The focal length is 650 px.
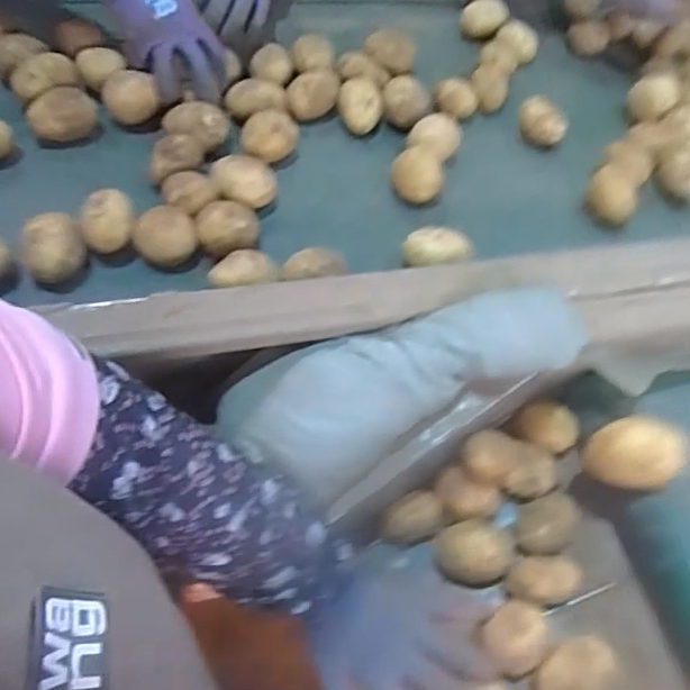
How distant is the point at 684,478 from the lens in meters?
0.52

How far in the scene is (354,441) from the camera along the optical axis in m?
0.49

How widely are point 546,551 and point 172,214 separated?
1.429ft

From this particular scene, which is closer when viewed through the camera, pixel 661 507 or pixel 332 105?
pixel 661 507

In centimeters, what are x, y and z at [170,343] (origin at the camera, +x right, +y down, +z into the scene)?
(-13.1, -0.1, 48.3)

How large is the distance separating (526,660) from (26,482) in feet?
1.34

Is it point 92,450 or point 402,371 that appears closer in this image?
point 92,450

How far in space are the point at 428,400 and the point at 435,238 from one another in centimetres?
16.6

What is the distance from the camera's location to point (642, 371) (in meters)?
0.54

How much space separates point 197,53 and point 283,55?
103 millimetres

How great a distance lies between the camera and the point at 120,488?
1.123ft

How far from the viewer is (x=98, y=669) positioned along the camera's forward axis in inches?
10.00

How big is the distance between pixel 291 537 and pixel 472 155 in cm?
47.6

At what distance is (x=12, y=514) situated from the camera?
24.3 cm

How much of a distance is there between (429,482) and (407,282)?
185 mm

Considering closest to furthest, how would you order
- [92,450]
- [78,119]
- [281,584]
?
[92,450] → [281,584] → [78,119]

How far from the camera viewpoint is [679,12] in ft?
2.58

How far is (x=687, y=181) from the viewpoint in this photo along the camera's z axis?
27.81 inches

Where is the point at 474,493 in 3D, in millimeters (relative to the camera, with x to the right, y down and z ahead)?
(115, 132, 572)

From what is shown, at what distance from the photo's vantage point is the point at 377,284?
534mm

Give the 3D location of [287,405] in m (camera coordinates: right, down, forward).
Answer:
(-0.044, 0.046, 0.495)

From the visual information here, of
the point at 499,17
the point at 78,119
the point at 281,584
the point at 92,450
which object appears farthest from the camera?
the point at 499,17

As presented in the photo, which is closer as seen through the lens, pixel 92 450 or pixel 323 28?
pixel 92 450
